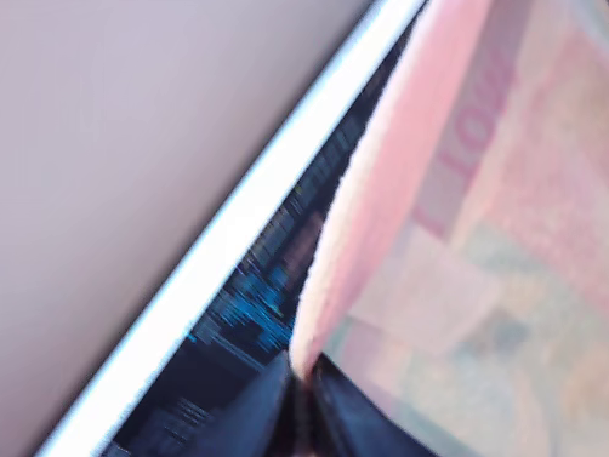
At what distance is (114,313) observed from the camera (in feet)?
1.063

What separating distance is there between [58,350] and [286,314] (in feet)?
0.443

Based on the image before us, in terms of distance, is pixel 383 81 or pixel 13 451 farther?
pixel 383 81

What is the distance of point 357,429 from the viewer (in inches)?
3.59

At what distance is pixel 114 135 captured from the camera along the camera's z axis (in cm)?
32.6

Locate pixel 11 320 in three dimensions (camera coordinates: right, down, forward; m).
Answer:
(-0.166, 0.052, 0.304)

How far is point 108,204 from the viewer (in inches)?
12.75

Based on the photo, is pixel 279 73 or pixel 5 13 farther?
pixel 279 73

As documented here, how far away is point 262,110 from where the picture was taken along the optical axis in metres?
0.355

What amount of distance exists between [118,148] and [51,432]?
17.2cm

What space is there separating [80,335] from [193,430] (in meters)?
0.087

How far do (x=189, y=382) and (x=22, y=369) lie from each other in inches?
3.78

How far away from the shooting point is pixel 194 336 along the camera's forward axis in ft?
1.015

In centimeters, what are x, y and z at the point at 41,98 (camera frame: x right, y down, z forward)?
(-14.8, -7.3, 30.8)

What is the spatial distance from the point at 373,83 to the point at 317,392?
0.903ft

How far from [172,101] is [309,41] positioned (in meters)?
0.101

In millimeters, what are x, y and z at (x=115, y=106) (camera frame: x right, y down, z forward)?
(-112, -73, 326)

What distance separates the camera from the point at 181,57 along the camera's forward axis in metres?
0.344

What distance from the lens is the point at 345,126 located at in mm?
345

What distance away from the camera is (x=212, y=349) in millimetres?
313
